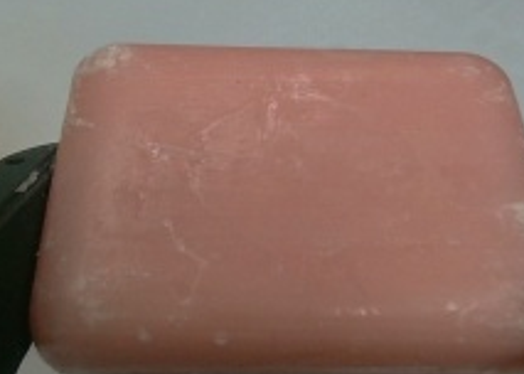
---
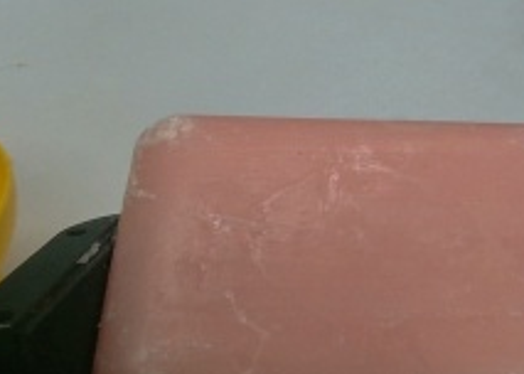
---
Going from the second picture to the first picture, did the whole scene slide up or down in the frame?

up

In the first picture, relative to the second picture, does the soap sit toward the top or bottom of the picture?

top

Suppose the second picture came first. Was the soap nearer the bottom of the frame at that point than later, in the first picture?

yes

